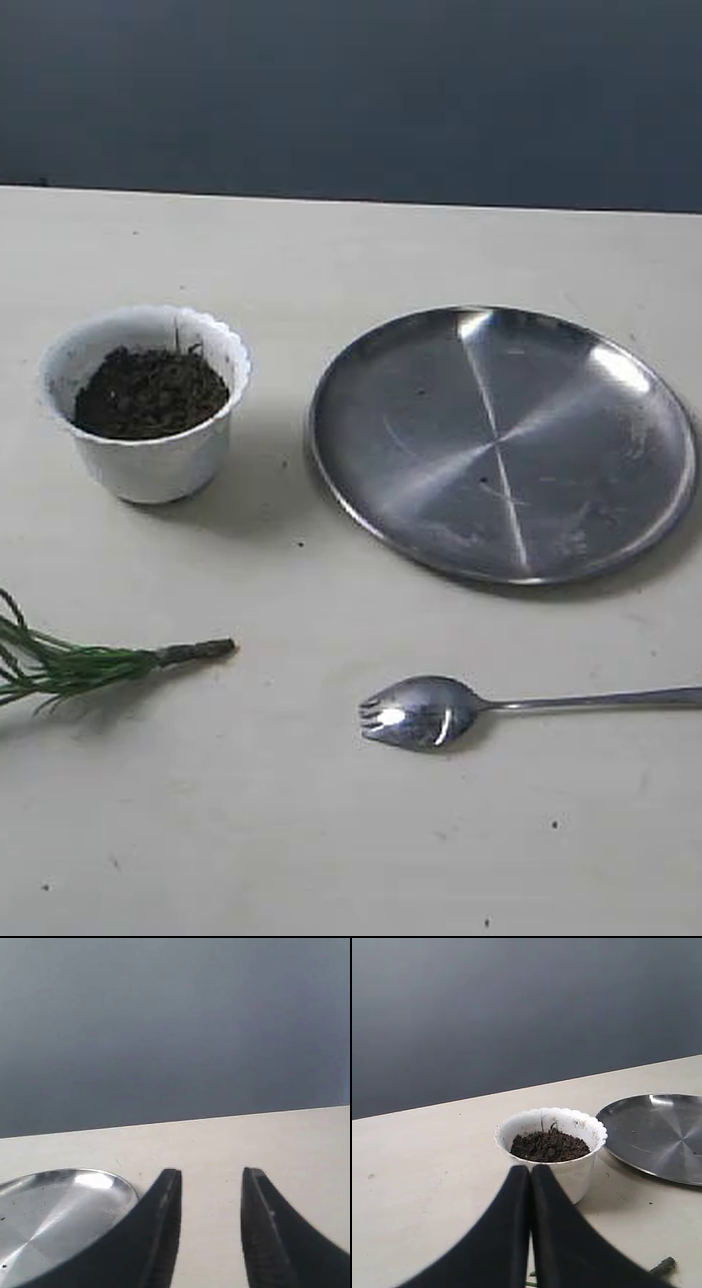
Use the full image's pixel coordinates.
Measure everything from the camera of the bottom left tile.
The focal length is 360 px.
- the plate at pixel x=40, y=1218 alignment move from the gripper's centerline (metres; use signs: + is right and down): (-0.214, 0.229)
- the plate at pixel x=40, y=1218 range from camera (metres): 0.455
